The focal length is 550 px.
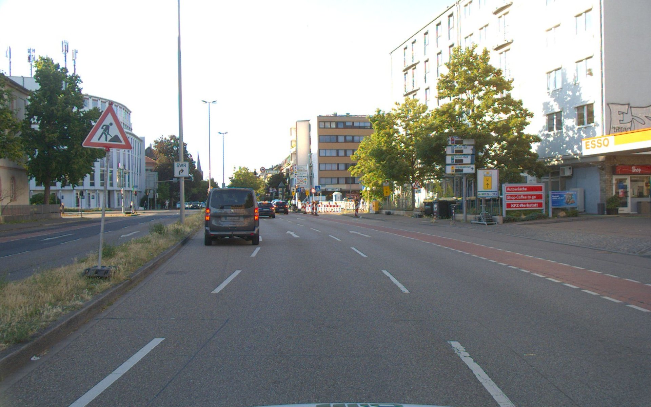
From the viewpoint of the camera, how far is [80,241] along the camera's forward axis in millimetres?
21200

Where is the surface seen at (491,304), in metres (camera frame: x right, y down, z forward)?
(2.36, 1.46, 8.03)

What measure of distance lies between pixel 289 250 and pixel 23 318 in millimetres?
10525

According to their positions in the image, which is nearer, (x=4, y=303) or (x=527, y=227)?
(x=4, y=303)

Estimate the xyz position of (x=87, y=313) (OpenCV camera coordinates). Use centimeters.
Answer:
(-310, 137, 698)

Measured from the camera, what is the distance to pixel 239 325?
22.2ft

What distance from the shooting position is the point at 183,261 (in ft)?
44.4

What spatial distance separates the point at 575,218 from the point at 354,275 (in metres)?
23.8

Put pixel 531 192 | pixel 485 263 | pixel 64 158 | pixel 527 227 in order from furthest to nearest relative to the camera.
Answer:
pixel 64 158 > pixel 531 192 > pixel 527 227 > pixel 485 263

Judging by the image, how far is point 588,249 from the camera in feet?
57.7

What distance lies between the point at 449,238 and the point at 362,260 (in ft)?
29.2

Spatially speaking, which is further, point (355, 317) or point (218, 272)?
point (218, 272)

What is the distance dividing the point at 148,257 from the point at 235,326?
654cm

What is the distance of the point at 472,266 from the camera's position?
12.7 m

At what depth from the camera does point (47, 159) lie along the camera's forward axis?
176ft

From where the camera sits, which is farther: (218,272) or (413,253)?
(413,253)

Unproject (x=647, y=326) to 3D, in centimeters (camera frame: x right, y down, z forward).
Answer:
(382, 145, 662)

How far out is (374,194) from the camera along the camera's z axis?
6304 centimetres

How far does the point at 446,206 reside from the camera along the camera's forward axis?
132 ft

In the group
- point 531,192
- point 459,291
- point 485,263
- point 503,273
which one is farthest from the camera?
point 531,192

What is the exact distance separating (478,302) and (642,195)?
30057 mm

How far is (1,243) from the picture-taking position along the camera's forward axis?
74.2 ft

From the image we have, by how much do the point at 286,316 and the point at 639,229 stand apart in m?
20.8
